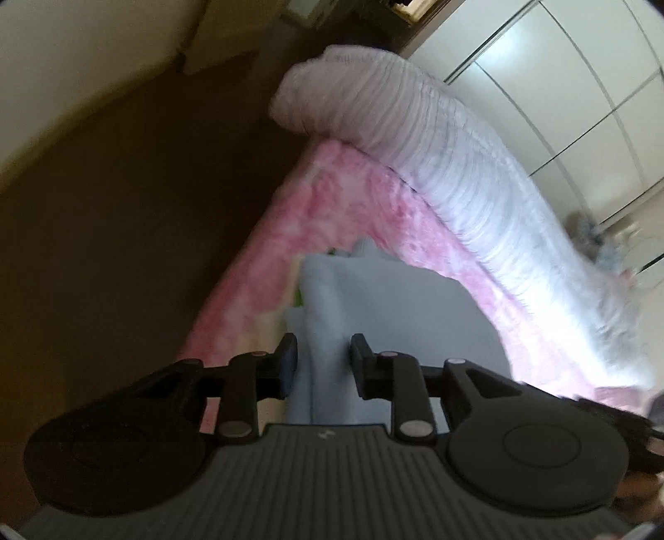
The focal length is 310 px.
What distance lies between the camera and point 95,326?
639 mm

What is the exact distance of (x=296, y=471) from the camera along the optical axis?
0.154ft

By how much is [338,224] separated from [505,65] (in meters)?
1.703

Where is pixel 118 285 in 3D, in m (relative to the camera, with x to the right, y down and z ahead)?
(-0.574, 0.051, 0.720)

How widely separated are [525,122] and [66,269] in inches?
89.73

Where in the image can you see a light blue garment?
[394, 315]

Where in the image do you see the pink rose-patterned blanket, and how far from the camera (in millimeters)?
(340, 207), 422 millimeters

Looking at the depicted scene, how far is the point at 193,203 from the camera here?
37.62 inches

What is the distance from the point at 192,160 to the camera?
3.365 feet

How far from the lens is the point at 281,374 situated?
0.094 m

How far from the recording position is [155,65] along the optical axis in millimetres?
1036

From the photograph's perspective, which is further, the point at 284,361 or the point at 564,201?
the point at 564,201

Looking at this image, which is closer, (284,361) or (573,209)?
(284,361)

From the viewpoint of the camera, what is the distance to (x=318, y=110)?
18.77 inches

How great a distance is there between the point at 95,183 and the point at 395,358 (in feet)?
3.511

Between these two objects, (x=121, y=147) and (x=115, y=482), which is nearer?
(x=115, y=482)

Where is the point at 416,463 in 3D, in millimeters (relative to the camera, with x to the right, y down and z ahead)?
(17, 37, 48)

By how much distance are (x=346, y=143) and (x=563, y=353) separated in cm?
83.3

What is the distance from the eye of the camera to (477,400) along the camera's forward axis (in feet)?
0.213
